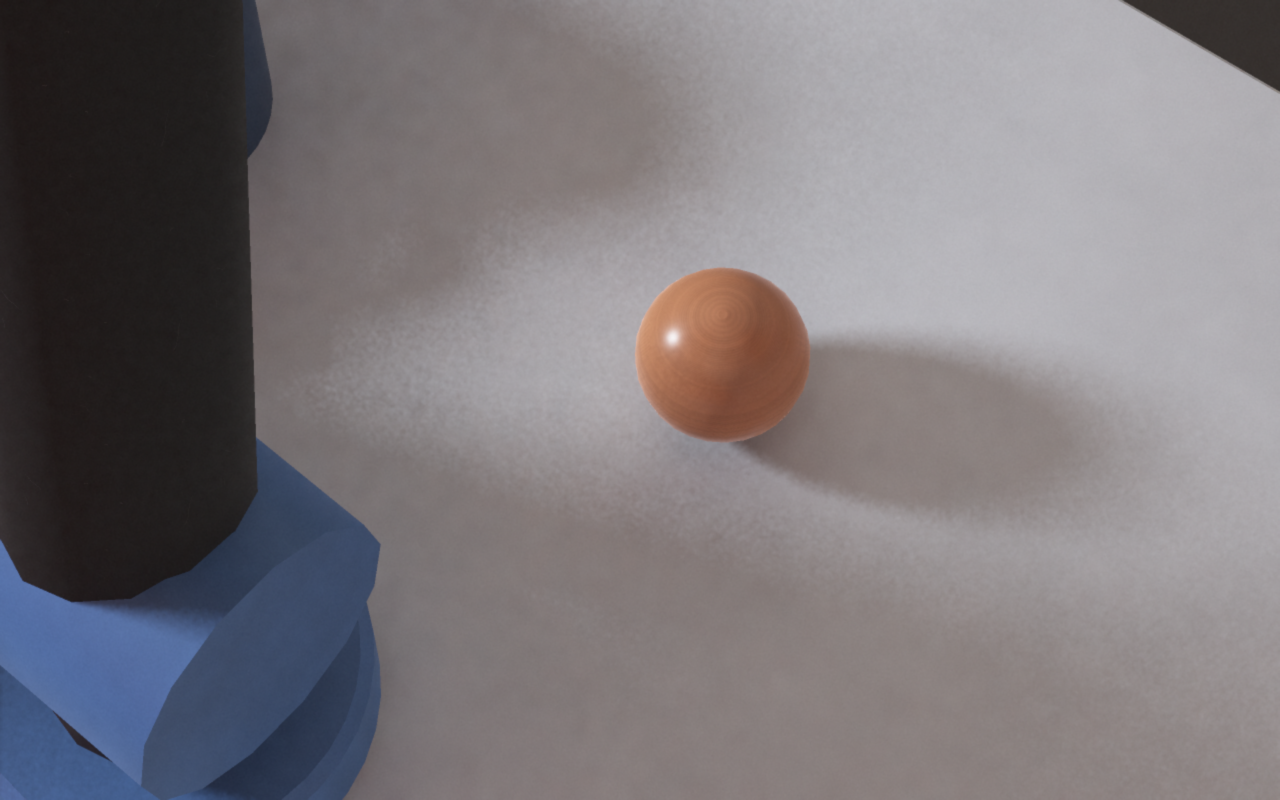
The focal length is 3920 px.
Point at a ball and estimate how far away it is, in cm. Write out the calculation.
Location: (722, 355)
Edges: (716, 441), (728, 268)
Apparent span = √((728 - 716)² + (441 - 268)²) = 173 px
Actual span ≈ 5.5 cm
Distance = focal length · actual span / apparent span = 3920 · 5.5 / 173 = 124.6 cm
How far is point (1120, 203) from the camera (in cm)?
132.4
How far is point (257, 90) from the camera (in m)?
1.317
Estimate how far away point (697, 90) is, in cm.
134.6
